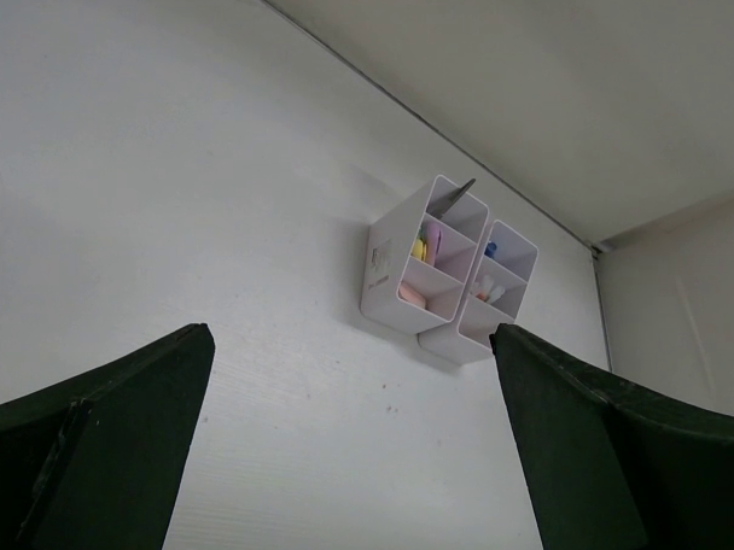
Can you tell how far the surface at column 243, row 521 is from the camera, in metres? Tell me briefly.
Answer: Looks like 0.418 m.
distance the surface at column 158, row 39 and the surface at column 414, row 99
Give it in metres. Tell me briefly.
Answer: approx 0.428 m
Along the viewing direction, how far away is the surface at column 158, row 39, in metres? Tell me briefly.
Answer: It's roughly 0.548 m from the lens.
